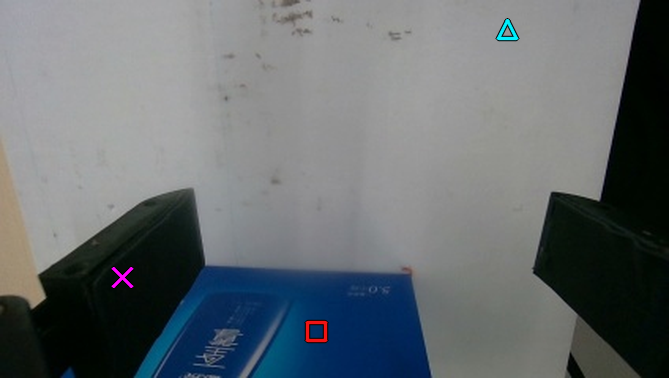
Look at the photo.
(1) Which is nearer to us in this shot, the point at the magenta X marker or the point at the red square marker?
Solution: point at the magenta X marker
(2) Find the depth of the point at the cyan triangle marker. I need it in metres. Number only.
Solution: 0.241
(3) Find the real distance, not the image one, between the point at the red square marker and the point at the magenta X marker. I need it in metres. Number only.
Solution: 0.179
